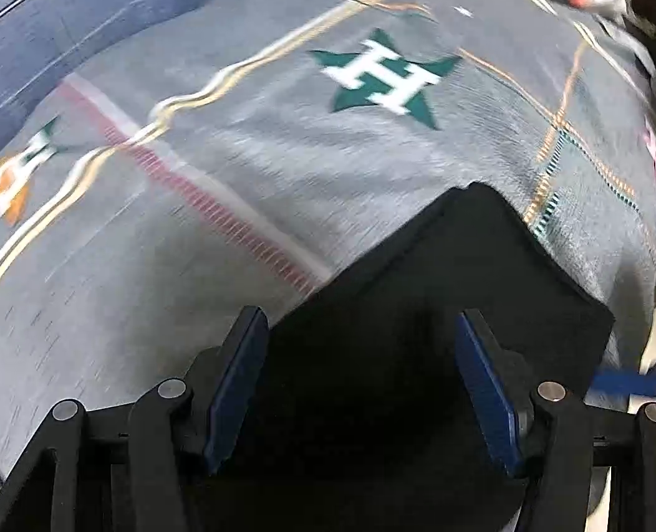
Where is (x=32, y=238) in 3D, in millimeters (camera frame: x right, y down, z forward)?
(-173, -11, 176)

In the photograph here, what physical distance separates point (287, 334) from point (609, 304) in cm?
19.7

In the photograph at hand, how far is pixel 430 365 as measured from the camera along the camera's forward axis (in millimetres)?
154

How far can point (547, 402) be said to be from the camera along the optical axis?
0.234 feet

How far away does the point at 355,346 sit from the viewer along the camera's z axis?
15.7 cm

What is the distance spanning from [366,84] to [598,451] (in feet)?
0.776

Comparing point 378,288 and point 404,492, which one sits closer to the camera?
point 404,492

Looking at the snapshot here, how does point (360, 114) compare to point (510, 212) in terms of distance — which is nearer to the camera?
point (510, 212)

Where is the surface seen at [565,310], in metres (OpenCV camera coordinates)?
(0.117, 0.025, 0.165)

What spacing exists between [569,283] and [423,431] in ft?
0.352

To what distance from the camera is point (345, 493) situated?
133 millimetres

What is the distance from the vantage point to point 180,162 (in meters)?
0.194

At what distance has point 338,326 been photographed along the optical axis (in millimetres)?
161

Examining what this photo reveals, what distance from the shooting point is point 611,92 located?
0.961 ft

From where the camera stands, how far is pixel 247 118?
210mm

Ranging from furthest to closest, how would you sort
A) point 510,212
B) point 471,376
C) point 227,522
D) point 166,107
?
point 166,107, point 510,212, point 227,522, point 471,376

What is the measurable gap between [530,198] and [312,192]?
0.433ft
